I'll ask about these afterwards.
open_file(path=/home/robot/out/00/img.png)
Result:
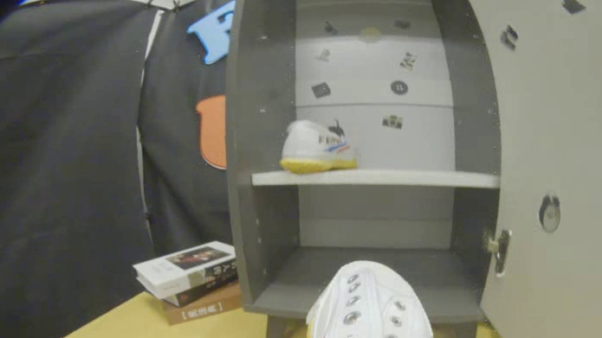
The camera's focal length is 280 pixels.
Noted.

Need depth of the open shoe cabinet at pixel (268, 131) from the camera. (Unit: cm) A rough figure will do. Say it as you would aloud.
Forty-five centimetres
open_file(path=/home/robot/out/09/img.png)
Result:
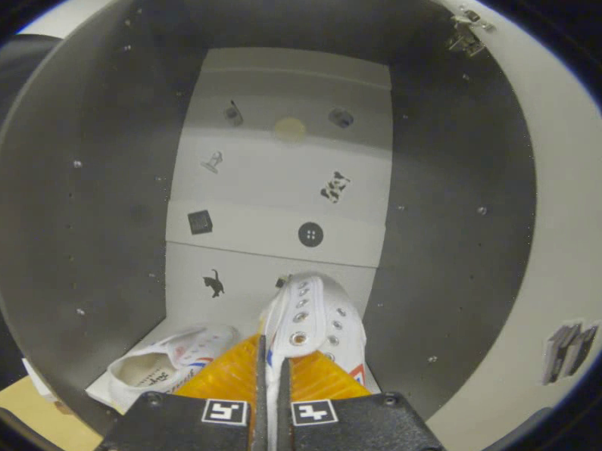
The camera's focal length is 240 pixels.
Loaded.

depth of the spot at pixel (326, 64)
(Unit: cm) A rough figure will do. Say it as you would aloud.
Thirty-three centimetres
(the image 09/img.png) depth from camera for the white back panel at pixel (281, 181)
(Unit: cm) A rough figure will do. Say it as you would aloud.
Thirty-four centimetres
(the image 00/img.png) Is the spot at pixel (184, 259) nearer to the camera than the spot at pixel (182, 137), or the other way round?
The spot at pixel (184, 259)
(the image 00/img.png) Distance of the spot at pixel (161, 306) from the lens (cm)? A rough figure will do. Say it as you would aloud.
Fifty-four centimetres
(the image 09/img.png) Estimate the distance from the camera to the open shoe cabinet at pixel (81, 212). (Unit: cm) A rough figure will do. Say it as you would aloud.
Sixteen centimetres
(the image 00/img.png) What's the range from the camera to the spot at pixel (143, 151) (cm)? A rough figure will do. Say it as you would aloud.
Ninety-eight centimetres
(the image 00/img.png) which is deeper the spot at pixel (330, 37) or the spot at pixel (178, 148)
The spot at pixel (178, 148)
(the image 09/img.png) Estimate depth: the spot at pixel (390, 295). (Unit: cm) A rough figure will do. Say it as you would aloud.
Thirty centimetres
